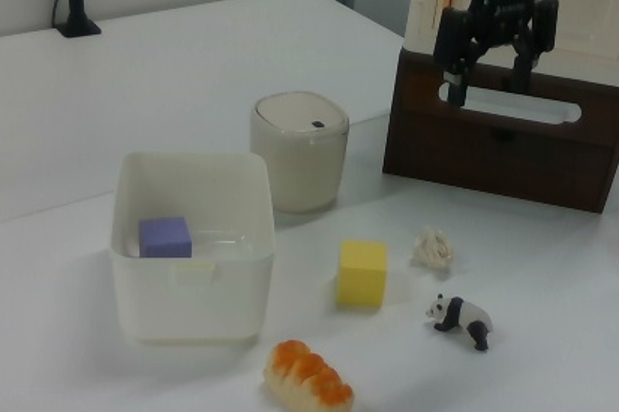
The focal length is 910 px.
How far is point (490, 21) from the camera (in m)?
0.94
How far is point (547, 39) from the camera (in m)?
1.00
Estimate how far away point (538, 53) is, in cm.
99.8
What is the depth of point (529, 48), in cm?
98.8
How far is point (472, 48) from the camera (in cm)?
94.5
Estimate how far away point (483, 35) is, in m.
0.94
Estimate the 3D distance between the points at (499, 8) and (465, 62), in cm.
6.5
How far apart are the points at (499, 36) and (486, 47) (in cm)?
2.4
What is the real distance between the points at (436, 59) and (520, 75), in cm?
12.1
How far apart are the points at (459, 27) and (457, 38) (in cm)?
1.1
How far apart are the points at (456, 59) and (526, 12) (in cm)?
9.8
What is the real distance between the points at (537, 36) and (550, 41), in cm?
2.0
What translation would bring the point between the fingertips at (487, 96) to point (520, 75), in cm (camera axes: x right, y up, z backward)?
3.8, 2.5, -1.1
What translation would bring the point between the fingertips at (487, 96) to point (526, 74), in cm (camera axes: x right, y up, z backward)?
4.3, 2.5, -0.2
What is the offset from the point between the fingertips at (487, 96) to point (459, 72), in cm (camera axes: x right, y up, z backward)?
-3.8, 1.9, 5.0
